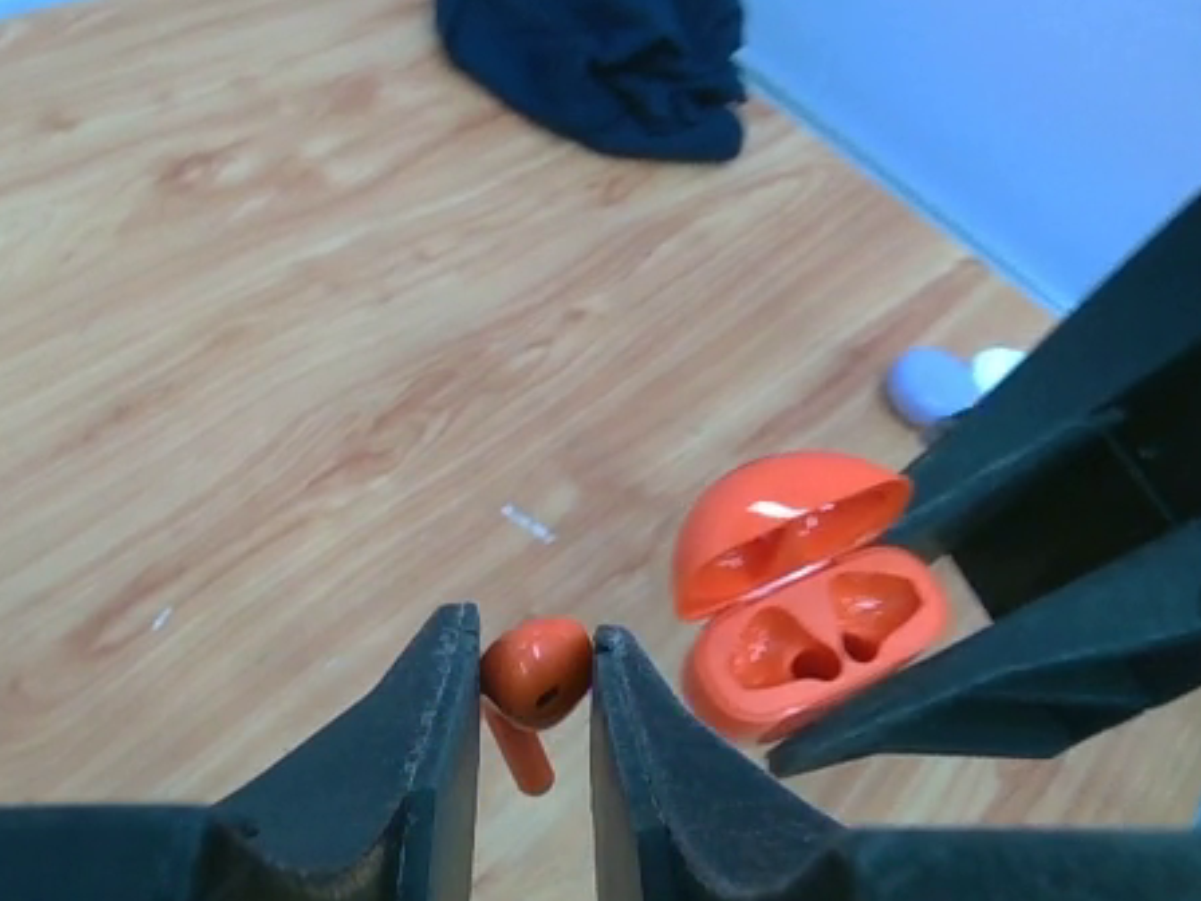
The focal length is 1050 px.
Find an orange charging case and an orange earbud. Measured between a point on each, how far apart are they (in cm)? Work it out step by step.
Orange charging case: pixel (818, 610), depth ≈ 17.7 cm
Orange earbud: pixel (537, 669), depth ≈ 13.8 cm
Offset across the image ≈ 4.8 cm
Depth offset = 17.7 - 13.8 = 3.9 cm
Distance = sqrt(offset across the image^2 + depth offset^2) = sqrt(4.8^2 + 3.9^2) = 6.2 cm
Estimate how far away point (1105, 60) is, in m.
0.628
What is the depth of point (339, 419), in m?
0.466
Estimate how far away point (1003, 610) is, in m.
0.234
